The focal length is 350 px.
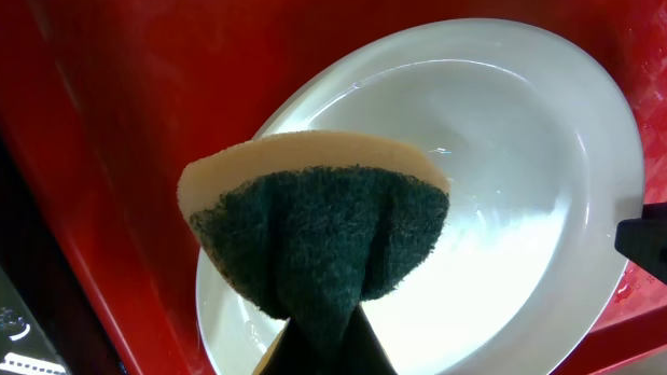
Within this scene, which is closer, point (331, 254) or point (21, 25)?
point (331, 254)

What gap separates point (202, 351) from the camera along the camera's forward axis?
0.474ft

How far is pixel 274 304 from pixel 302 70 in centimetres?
7.9

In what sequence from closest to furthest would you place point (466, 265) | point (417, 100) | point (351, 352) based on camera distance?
point (351, 352), point (417, 100), point (466, 265)

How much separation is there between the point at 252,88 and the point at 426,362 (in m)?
0.158

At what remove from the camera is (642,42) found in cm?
15.0

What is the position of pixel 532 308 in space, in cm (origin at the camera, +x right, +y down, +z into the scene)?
(10.4, 6.3, 18.1)

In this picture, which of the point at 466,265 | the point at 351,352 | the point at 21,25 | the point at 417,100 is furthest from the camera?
the point at 466,265

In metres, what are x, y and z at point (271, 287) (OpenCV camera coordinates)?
(-0.013, 0.021, 0.074)

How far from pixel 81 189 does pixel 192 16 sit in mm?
64

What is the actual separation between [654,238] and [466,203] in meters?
0.074

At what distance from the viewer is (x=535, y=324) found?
0.593 feet

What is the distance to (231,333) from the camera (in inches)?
5.52

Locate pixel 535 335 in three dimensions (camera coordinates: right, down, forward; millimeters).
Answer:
(105, 77, 180)

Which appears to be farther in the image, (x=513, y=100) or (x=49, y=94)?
(x=513, y=100)

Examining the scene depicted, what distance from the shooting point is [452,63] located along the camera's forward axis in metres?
0.129

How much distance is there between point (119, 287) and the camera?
0.387ft

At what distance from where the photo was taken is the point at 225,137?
4.74 inches

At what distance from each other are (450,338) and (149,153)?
0.535 feet

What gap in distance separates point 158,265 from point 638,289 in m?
0.260

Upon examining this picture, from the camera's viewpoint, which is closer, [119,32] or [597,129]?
[119,32]

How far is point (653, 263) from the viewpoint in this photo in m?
0.141

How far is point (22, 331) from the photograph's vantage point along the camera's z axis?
0.123 metres
